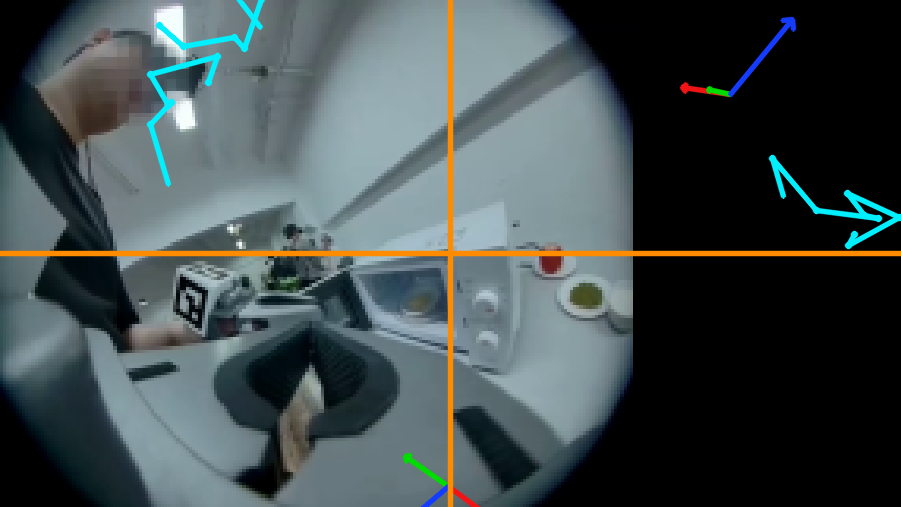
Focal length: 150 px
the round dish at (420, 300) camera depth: 0.43 meters.
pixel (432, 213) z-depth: 1.11 meters.
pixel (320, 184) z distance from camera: 2.10 meters.
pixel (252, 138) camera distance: 2.17 meters.
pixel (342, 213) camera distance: 2.19 meters.
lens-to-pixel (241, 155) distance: 2.43 meters.
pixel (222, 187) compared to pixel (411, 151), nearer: Pixel (411, 151).
